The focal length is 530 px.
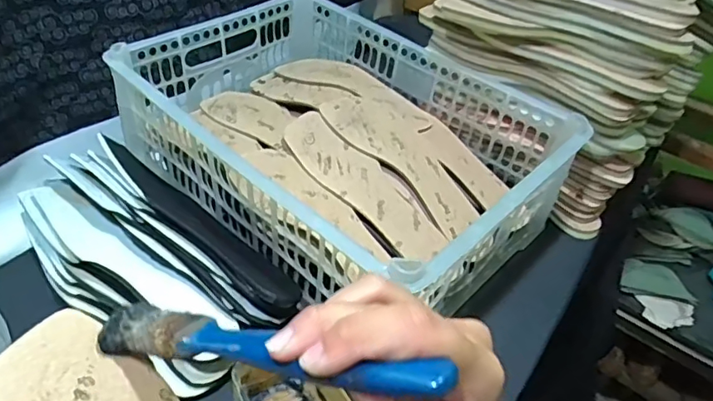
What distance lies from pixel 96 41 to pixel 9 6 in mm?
118

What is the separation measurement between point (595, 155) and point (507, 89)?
11.9 centimetres

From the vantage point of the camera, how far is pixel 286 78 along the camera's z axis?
0.71 m

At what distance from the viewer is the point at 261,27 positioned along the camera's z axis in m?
0.71

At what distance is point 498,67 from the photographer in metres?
0.61

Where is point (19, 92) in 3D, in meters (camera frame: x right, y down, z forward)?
(-0.425, -0.136, 0.642)

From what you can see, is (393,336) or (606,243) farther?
(606,243)

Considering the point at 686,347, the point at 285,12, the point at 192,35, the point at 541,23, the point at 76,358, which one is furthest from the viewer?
the point at 686,347

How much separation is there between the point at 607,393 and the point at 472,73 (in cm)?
94.4

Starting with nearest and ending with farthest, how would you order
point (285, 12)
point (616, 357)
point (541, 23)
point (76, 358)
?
point (76, 358) < point (541, 23) < point (285, 12) < point (616, 357)

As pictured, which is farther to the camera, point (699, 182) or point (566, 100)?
point (699, 182)

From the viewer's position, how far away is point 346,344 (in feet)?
0.56

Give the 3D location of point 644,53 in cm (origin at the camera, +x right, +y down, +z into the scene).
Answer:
(28.1, -14.4, 53.8)

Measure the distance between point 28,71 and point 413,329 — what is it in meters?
0.67

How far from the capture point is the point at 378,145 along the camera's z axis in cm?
58.2

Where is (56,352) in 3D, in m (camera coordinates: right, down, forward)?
(-0.129, 0.066, 0.221)

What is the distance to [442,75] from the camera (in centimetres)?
63.7

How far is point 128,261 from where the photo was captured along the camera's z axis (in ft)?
1.62

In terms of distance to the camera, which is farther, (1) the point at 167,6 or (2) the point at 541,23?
(1) the point at 167,6

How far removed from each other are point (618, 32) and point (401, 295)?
1.482 ft

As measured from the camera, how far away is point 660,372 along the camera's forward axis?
1045mm

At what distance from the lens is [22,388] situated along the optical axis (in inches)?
8.08

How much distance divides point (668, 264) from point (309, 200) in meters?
0.75
